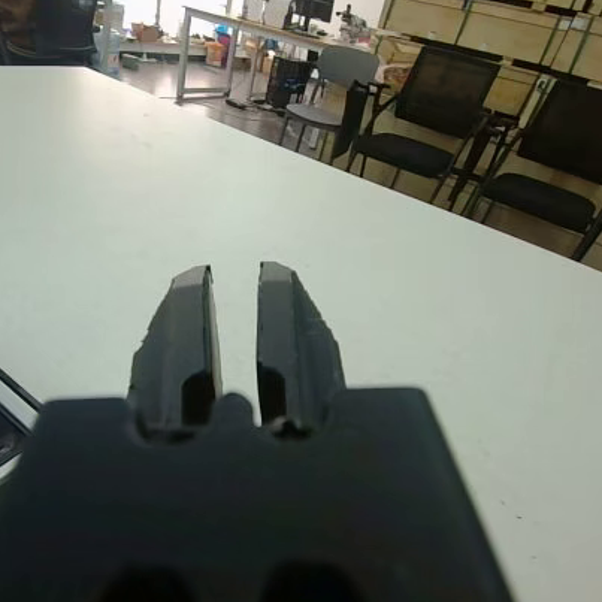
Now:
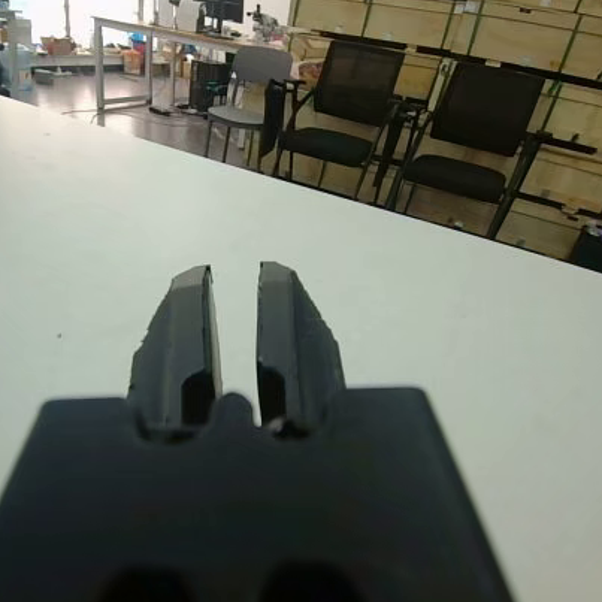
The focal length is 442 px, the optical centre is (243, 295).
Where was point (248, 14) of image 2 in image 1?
[337, 13]
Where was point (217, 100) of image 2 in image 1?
[293, 98]
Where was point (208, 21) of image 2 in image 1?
[295, 18]
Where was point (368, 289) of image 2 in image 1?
[463, 299]
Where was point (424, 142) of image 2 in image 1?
[510, 160]
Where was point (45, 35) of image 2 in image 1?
[136, 21]
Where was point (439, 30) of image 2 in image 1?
[540, 45]
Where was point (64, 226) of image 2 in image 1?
[164, 201]
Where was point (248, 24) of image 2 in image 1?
[335, 24]
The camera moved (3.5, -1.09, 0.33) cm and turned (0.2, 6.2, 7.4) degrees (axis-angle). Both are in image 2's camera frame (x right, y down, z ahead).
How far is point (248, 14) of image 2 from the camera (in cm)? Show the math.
Match in image 1: (337, 13)
Lens distortion: small
Corrected for the turn = (337, 13) rotated by (-0.2, -6.2, -7.4) degrees = (252, 12)
Shift in x = 252 − 248 = 4 px, too small to triangulate
Depth by eye ≈ 433.4 cm
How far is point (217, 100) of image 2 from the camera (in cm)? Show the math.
Match in image 1: (293, 98)
Lens distortion: small
Corrected for the turn = (293, 98) rotated by (-0.2, -6.2, -7.4) degrees = (220, 99)
Shift in x = 220 − 217 = 3 px, too small to triangulate
Depth by eye ≈ 430.1 cm
